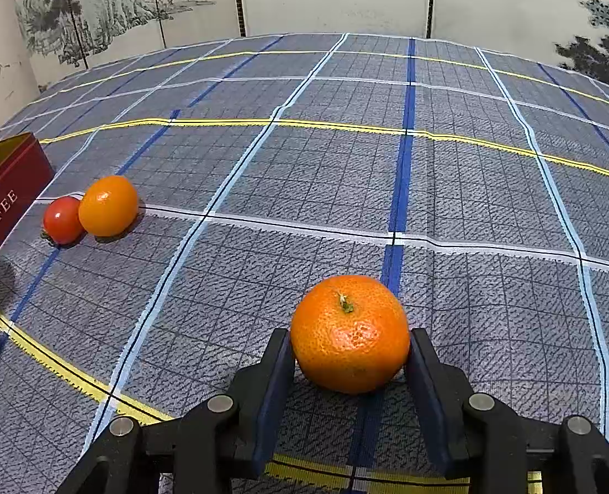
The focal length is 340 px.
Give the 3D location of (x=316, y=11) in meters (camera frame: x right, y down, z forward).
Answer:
(0.012, -0.593, 0.707)

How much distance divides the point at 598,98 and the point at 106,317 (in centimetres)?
56.6

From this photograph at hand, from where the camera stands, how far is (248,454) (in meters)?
0.064

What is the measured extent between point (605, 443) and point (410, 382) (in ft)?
0.205

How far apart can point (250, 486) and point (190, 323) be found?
0.237 ft

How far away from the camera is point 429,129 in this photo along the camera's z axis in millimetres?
227

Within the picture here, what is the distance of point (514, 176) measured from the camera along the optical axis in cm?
18.4

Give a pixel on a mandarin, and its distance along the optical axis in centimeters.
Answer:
(349, 332), 9.5 centimeters

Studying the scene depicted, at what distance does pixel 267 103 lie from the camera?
281 mm

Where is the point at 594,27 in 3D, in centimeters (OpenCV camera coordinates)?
(61.1, -49.8, 41.4)

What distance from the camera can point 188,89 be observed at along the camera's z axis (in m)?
0.342

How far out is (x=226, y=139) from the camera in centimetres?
24.4

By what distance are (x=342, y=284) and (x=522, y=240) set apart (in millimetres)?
108

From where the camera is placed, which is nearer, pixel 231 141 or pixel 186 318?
pixel 186 318

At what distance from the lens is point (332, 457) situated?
0.315 ft

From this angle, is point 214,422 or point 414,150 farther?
point 414,150

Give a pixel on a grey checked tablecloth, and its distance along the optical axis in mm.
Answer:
(459, 186), 181 mm

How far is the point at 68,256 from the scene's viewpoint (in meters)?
0.178

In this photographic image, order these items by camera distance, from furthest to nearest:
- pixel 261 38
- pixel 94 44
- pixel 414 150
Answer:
1. pixel 94 44
2. pixel 261 38
3. pixel 414 150
